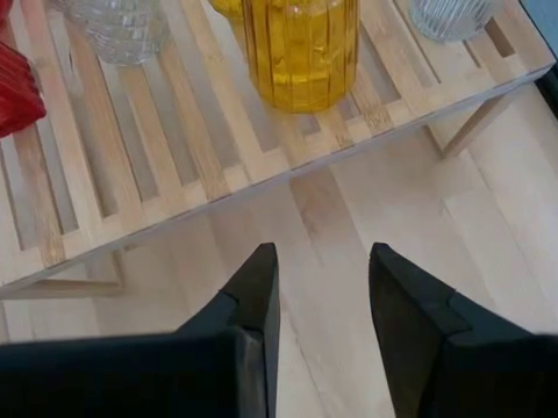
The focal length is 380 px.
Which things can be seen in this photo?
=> A slatted wooden rack holding yellow and clear glass vessels and a red object, a light wood floor, and black gripper fingers.
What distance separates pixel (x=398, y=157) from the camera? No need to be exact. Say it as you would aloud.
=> Forty centimetres
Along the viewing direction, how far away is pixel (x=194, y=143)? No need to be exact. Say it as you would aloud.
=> Twenty-four centimetres
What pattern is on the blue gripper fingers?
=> The gripper fingers are black, not blue.
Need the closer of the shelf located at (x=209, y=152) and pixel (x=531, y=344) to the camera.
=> Pixel (x=531, y=344)
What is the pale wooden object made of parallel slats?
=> A slatted rack or shelf
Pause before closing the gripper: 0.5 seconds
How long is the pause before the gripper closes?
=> The pause before the gripper closes is 0.5 seconds.
